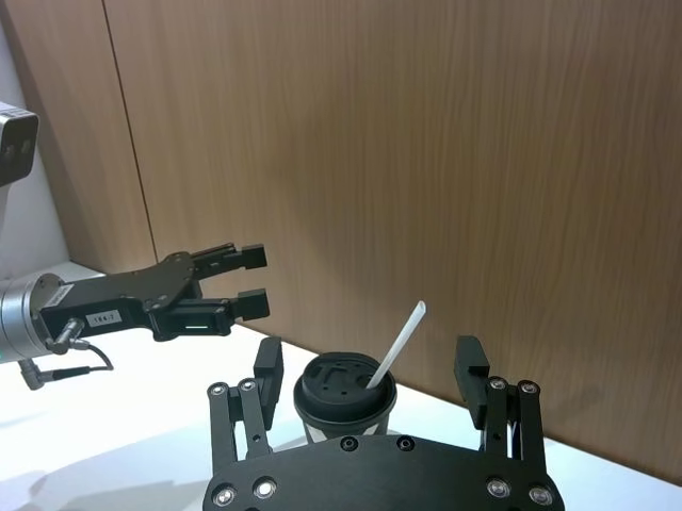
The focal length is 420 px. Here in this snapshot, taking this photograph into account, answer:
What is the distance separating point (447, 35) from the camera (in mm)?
356

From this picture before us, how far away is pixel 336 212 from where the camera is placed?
0.488 meters

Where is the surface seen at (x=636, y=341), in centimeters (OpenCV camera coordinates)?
(25.1, 7.3, 35.4)

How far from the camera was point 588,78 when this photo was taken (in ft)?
1.019

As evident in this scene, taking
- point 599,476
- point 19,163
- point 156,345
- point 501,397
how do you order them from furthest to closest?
point 156,345 → point 599,476 → point 19,163 → point 501,397

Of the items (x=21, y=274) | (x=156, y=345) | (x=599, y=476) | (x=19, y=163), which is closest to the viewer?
(x=19, y=163)

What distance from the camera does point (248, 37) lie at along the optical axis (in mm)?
474

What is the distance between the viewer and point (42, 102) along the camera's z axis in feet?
2.635

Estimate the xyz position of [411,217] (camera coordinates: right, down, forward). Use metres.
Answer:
(0.071, -0.040, 0.435)

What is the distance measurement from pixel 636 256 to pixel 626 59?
0.490ft

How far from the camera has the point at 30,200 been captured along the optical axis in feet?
2.909

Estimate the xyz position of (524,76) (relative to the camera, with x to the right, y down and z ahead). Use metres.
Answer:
(0.146, -0.145, 0.333)

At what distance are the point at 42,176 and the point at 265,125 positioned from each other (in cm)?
67.8

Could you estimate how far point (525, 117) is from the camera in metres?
0.343

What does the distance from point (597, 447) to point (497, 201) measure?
0.264 meters

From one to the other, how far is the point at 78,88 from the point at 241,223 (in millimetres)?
415

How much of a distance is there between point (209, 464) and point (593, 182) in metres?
0.435

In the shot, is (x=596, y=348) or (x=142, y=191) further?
(x=142, y=191)

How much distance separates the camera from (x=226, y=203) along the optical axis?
593 millimetres

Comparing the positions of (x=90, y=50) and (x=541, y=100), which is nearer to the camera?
(x=541, y=100)

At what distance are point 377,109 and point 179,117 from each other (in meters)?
0.321

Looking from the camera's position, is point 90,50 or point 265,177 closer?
point 265,177

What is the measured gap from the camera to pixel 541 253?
37.4cm
